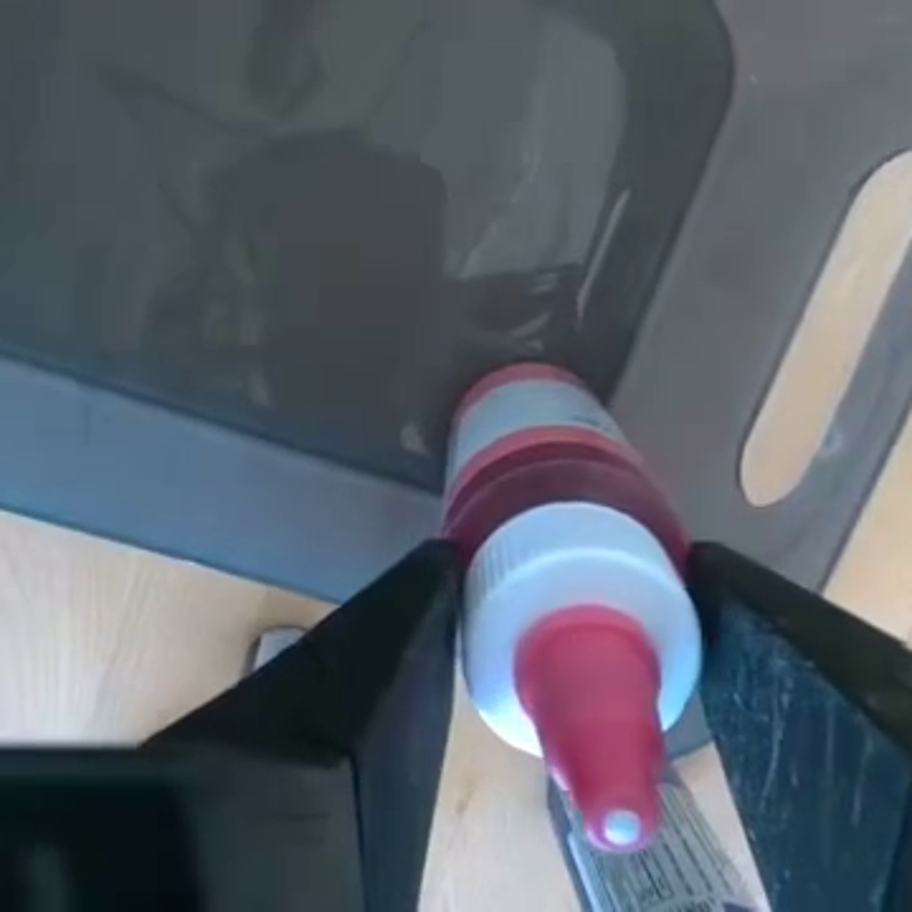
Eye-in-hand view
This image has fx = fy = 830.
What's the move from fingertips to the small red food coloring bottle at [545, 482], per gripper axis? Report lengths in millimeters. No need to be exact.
left: 2, up: 14 and forward: 6
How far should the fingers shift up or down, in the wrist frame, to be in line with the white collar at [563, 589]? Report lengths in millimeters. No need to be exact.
up: 9
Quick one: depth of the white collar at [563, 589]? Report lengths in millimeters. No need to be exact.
93
